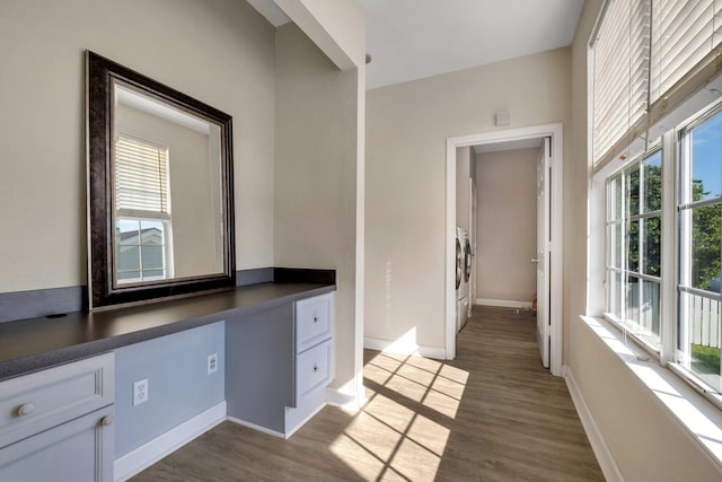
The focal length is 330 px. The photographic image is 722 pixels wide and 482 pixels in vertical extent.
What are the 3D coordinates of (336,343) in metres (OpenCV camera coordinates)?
(-0.17, 0.70, 2.23)

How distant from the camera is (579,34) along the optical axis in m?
2.38

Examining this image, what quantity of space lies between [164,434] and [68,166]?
137cm

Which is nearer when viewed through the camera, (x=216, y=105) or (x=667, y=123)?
(x=667, y=123)

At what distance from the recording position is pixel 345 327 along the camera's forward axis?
7.23 ft

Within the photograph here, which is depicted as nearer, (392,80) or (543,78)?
(543,78)

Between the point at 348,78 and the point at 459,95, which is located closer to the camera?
the point at 348,78

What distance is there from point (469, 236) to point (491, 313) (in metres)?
1.43

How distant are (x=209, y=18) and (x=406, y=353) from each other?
3112 millimetres

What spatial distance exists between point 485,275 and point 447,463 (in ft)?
15.7

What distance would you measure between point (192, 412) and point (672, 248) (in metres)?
2.39

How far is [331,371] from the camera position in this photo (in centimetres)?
216

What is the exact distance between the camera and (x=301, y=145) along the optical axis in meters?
2.35

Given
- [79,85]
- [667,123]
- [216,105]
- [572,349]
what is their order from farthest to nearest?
[572,349]
[216,105]
[79,85]
[667,123]

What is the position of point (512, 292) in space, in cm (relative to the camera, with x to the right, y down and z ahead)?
(272, 93, 585)

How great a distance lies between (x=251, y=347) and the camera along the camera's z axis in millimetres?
1959

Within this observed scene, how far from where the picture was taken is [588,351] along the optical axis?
1.97 metres

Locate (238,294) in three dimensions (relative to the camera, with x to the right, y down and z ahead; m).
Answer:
(-0.68, 0.30, 1.82)

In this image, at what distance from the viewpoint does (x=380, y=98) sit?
135 inches

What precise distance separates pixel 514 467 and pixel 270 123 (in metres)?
2.59

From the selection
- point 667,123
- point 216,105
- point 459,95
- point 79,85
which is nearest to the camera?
point 667,123

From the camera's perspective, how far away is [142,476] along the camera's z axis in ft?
5.06

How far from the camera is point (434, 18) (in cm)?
240
